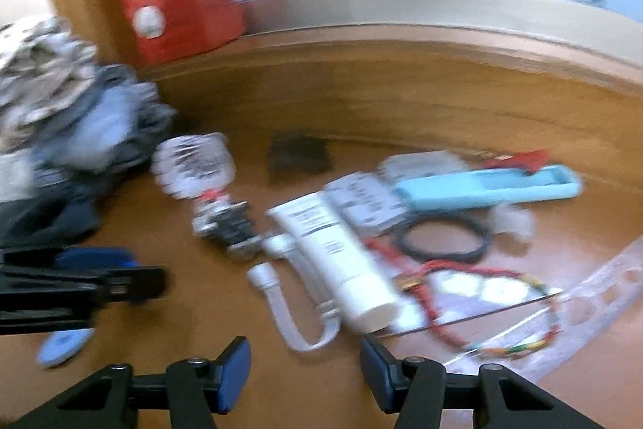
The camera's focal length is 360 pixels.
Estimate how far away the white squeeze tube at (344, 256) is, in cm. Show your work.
Actual size ≈ 3.4 cm
Opposite edges: (314, 279), (362, 243)
Size in pixels = √((362 − 314)² + (279 − 243)²) = 60 px
Distance from the camera = focal length × actual size / size in pixels = 360 × 3.4 / 60 = 20.4 cm
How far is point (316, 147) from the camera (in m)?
0.315
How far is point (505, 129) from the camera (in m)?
0.244
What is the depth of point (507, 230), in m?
0.205
